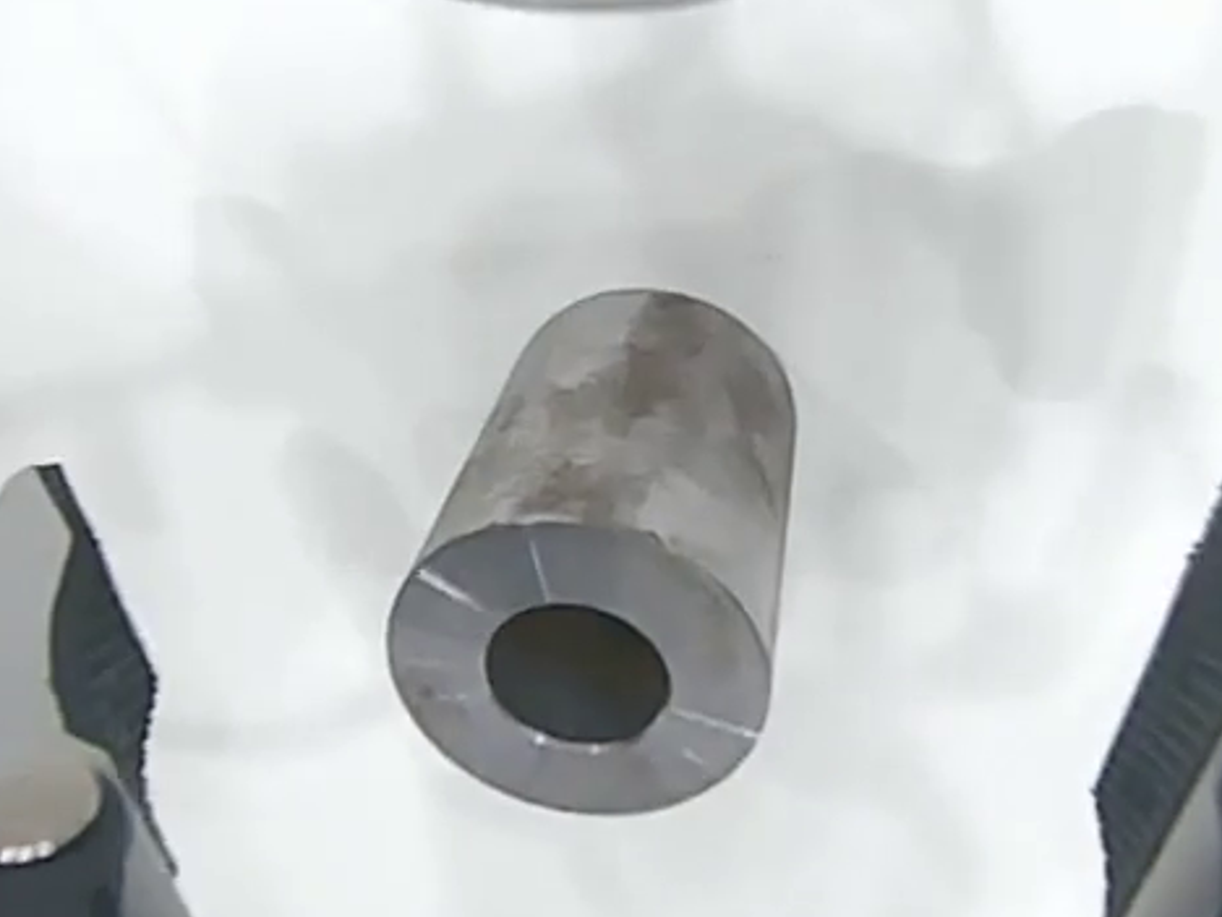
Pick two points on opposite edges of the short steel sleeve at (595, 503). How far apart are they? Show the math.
Physical size: about 5.8 cm
Edges: (565, 810), (616, 293)
Size in pixels = sqrt((616 - 565)^2 + (810 - 293)^2) = 520 px
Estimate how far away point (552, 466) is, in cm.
12.3
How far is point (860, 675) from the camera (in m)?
0.184
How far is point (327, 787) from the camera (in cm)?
21.6
